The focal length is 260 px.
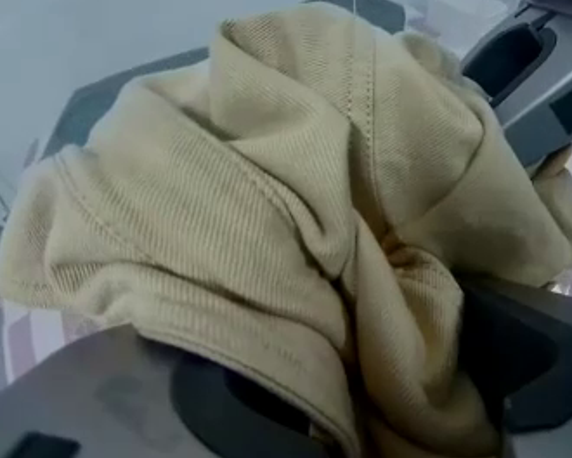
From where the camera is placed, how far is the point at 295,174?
80 mm

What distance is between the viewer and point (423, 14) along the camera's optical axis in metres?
0.38

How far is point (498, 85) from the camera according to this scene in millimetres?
104

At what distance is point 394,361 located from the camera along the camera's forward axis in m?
0.08

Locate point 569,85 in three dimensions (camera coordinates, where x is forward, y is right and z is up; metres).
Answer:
(0.050, 0.106, 0.050)

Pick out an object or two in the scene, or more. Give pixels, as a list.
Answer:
- garment (260, 214)

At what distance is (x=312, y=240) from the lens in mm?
85

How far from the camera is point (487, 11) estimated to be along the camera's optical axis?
276mm

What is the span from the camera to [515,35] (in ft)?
0.27

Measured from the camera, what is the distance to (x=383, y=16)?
0.28 meters
